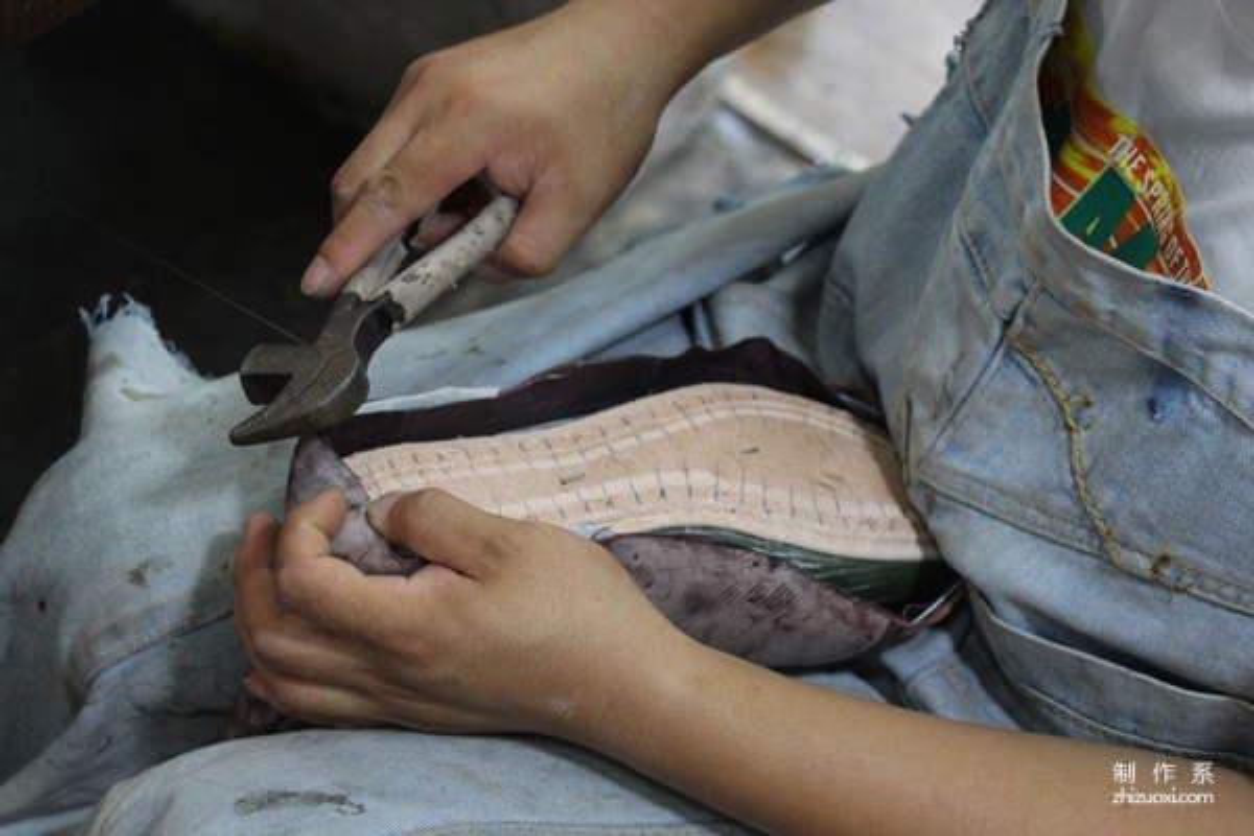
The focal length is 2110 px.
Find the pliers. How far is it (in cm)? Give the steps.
Position in the image: (358, 331)
Edge pixels: (233, 442), (511, 197)
Size in the image = sqrt((511 - 233)^2 + (442 - 197)^2) = 371 px
Physical size: about 16.0 cm
Distance = focal length * physical size / size in the image = 2110 * 16.0 / 371 = 91.0 cm
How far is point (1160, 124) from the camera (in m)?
0.896
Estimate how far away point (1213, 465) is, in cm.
84.9
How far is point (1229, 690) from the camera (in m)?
0.879
